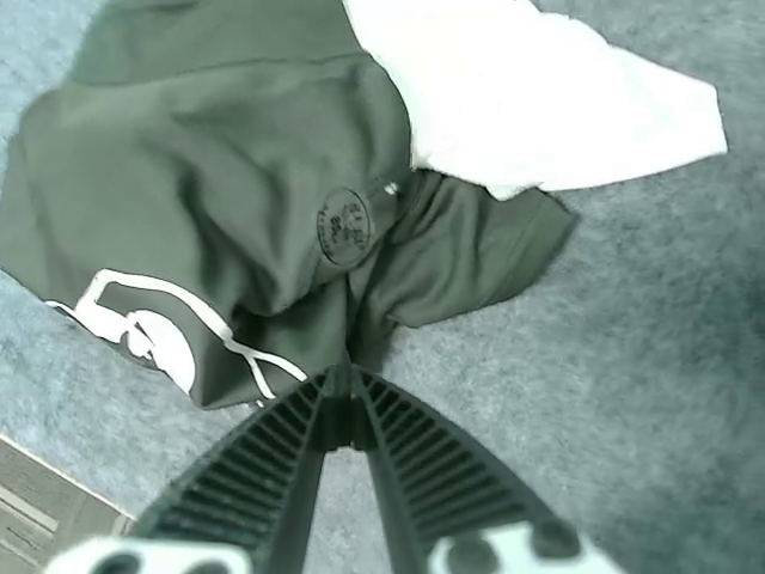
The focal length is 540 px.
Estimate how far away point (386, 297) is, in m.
0.249
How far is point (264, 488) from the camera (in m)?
0.089
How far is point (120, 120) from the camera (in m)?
0.211
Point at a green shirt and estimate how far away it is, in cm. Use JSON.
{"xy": [226, 202], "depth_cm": 21.5}
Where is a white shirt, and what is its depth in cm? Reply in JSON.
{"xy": [526, 97], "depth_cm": 23.5}
